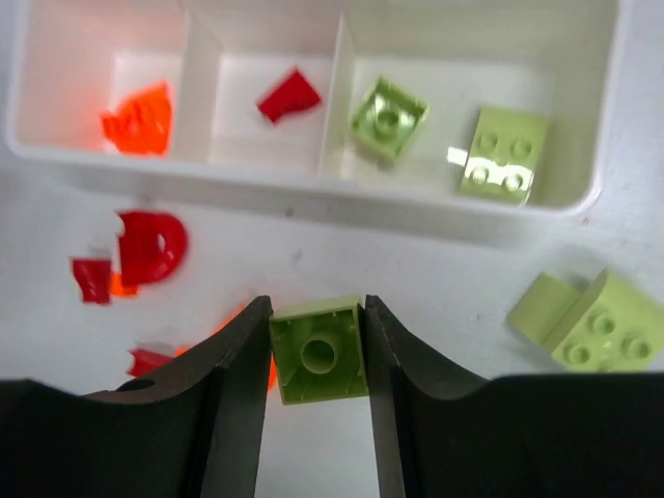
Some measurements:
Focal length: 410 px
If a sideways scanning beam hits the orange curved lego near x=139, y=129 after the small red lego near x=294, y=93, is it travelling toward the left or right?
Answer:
left
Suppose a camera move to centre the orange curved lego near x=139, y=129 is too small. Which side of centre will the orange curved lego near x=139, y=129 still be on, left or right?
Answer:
left
